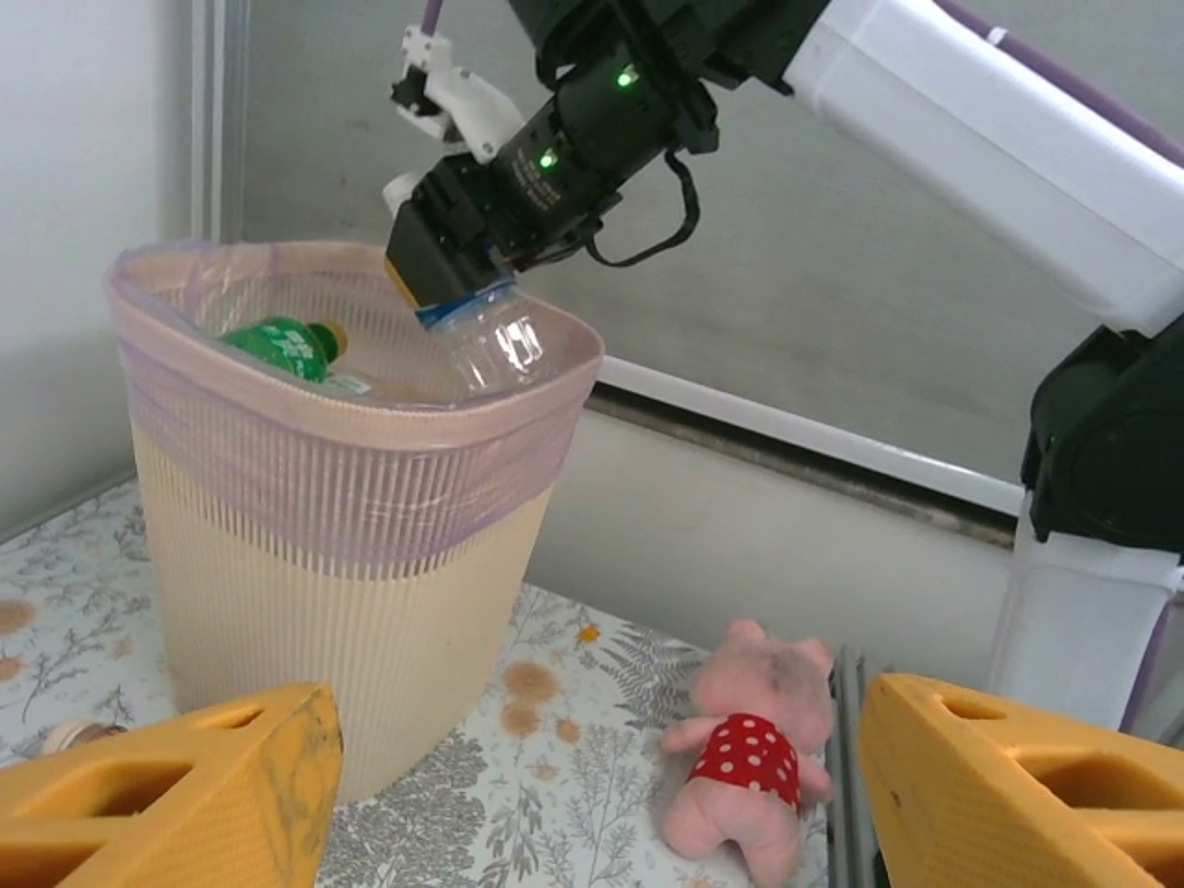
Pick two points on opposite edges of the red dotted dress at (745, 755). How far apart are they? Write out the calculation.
True size ≈ 6.5 cm
Edge pixels: (708, 743), (797, 772)
Size in the image = √((797 - 708)² + (772 - 743)²) = 94 px
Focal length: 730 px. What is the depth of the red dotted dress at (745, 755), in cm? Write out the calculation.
Distance from the camera = focal length · true size / size in the image = 730 · 6.5 / 94 = 50.5 cm
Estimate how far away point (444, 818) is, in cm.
48.0
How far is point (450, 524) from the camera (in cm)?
37.9
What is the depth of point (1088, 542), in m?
0.303
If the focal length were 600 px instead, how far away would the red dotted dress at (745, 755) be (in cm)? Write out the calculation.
Distance from the camera = focal length · true size / size in the image = 600 · 6.5 / 94 = 41.5 cm
